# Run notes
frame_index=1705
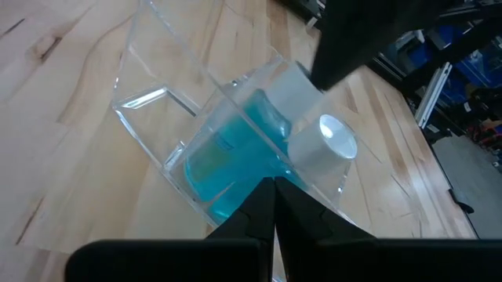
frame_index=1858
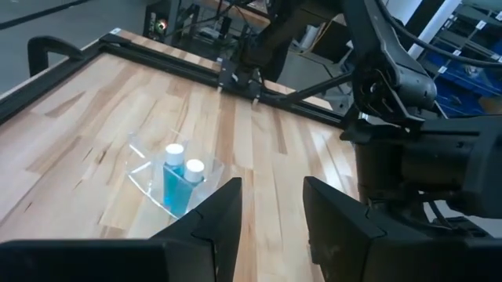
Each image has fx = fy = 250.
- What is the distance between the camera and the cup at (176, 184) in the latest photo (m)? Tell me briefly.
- Around 0.339 m.
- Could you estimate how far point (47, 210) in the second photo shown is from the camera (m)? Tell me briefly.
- Estimated at 0.307 m.
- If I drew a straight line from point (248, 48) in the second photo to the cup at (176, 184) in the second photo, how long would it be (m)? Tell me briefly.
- I'd say 0.424 m.
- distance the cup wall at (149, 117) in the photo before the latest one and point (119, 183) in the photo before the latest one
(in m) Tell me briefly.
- 0.053 m or so.
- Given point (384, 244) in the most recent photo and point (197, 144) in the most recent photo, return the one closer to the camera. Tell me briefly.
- Point (384, 244) in the most recent photo is closer to the camera.
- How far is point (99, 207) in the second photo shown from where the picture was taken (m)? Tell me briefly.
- Estimated at 0.335 m.
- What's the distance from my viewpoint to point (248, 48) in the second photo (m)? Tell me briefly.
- It's roughly 0.633 m from the lens.
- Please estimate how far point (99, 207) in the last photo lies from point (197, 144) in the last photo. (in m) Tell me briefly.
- Roughly 0.211 m in a straight line.
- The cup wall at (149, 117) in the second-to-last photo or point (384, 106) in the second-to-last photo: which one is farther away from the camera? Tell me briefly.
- The more distant is point (384, 106) in the second-to-last photo.
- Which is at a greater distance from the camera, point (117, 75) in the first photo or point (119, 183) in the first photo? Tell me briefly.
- Point (117, 75) in the first photo is more distant.
